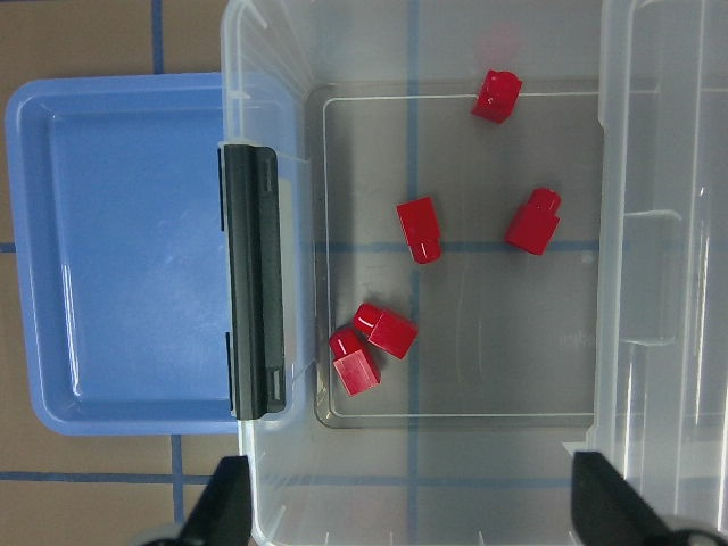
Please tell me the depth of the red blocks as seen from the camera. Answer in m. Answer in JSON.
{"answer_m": 0.467}
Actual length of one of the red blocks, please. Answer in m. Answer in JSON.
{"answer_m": 0.057}
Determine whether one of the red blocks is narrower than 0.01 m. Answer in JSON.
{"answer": false}
